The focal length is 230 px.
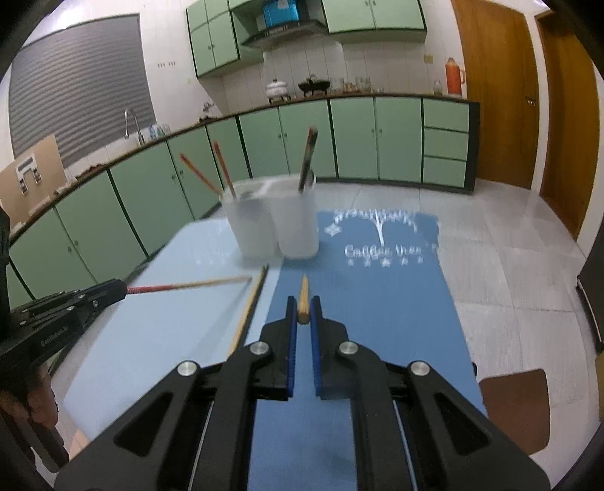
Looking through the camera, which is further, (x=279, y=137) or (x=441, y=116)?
(x=279, y=137)

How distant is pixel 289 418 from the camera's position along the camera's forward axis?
186 mm

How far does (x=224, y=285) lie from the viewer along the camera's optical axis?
14.42 inches

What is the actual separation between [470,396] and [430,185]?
1867 millimetres

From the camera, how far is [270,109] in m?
1.81

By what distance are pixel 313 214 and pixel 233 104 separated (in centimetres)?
286.3

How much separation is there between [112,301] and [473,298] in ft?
3.76

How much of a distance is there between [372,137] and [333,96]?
1.495 ft

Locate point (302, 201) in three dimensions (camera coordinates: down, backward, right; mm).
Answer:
(-66, -328, -1)

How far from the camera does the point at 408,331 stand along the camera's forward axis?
9.79 inches

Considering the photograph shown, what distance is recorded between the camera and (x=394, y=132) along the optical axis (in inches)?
60.40

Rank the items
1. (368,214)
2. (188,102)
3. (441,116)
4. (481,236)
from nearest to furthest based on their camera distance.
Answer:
(368,214) → (481,236) → (441,116) → (188,102)

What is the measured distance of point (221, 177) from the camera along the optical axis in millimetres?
1956

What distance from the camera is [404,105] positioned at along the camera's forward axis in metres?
1.37

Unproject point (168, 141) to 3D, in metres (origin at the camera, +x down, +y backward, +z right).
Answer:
(-0.769, -1.347, -0.982)

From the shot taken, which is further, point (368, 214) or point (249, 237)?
point (368, 214)

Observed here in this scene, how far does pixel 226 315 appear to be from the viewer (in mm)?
312

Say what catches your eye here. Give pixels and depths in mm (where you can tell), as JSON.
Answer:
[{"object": "dark blue mat", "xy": [378, 302], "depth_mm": 293}, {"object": "plain wooden chopstick", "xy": [303, 298]}, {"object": "brown stool", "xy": [513, 408]}, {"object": "black chopstick", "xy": [255, 306], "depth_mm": 319}]
